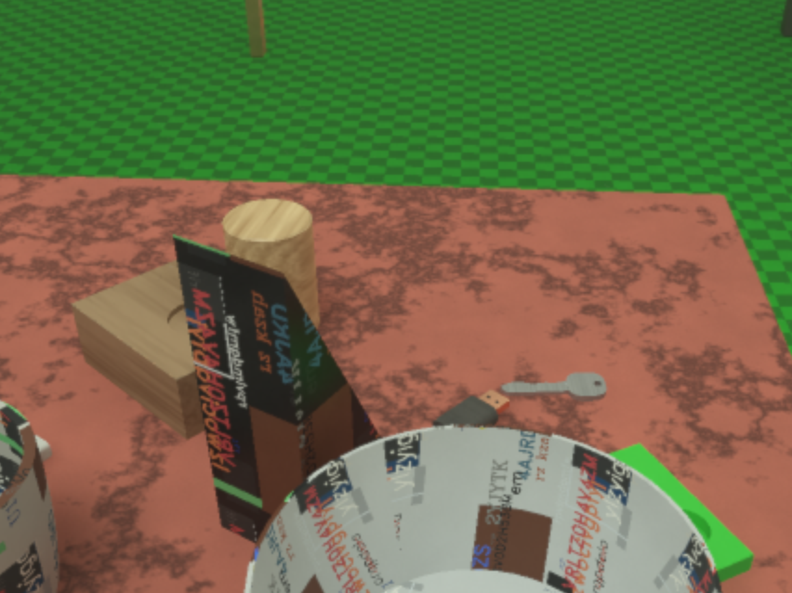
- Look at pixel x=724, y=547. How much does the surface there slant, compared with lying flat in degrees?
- About 0 deg
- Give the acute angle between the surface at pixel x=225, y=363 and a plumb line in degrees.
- About 0 deg
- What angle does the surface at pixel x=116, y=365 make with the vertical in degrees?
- About 0 deg
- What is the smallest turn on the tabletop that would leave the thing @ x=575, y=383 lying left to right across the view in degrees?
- About 2 deg
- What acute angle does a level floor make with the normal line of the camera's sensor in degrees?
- About 32 deg
